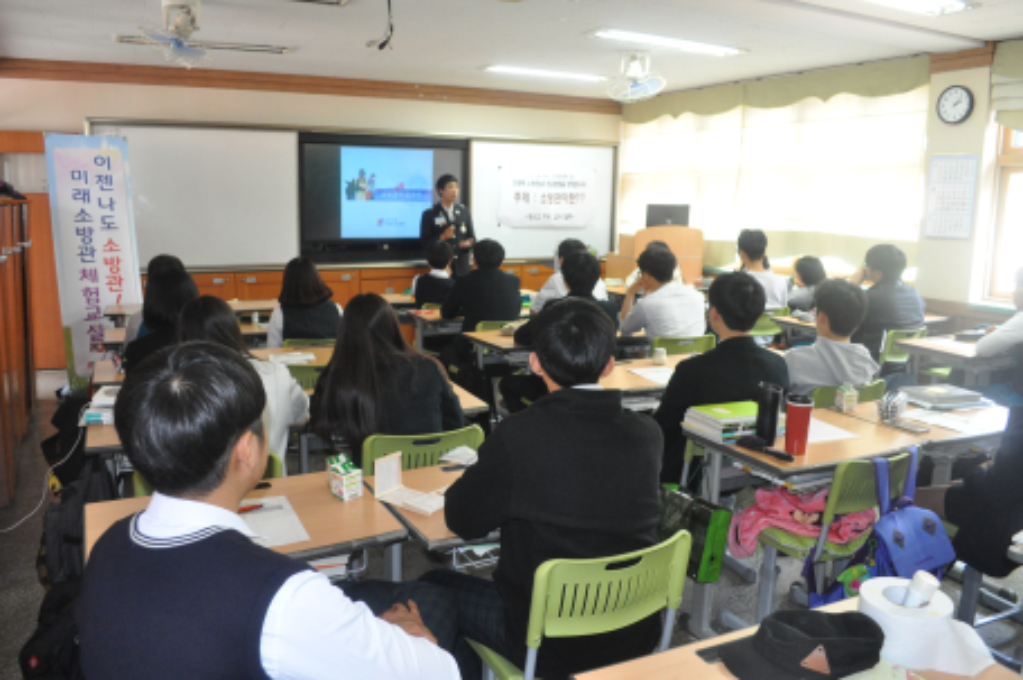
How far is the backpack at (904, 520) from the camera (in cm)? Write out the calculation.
Endpoints: (912, 446), (912, 576)
True size ≈ 32.9 cm
Apparent size = 576 − 446 = 130 px
Focal length ≈ 750 px
Depth = focal length × true size ÷ apparent size = 750 × 32.9 ÷ 130 = 189.8 cm
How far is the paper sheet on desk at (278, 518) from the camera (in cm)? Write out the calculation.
Endpoints: (242, 501), (309, 539)
True size ≈ 20.2 cm
Apparent size = √((309 − 242)² + (539 − 501)²) = 77 px
Depth = focal length × true size ÷ apparent size = 750 × 20.2 ÷ 77 = 196.8 cm
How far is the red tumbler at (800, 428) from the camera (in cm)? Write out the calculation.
Endpoints: (800, 394), (794, 456)
True size ≈ 20.9 cm
Apparent size = √((800 − 794)² + (456 − 394)²) = 62 px
Depth = focal length × true size ÷ apparent size = 750 × 20.9 ÷ 62 = 252.8 cm
